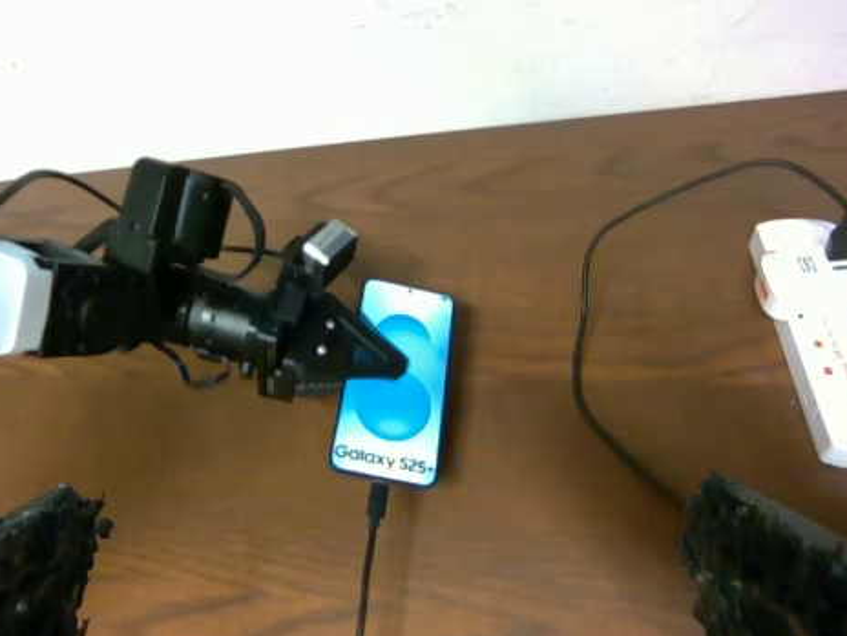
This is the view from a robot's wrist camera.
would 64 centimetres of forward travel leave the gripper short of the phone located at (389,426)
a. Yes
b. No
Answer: b. No
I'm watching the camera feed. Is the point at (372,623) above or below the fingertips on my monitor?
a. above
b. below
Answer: b. below
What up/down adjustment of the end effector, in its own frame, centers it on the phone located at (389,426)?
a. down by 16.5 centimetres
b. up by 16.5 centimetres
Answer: a. down by 16.5 centimetres
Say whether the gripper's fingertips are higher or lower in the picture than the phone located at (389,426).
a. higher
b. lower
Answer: b. lower
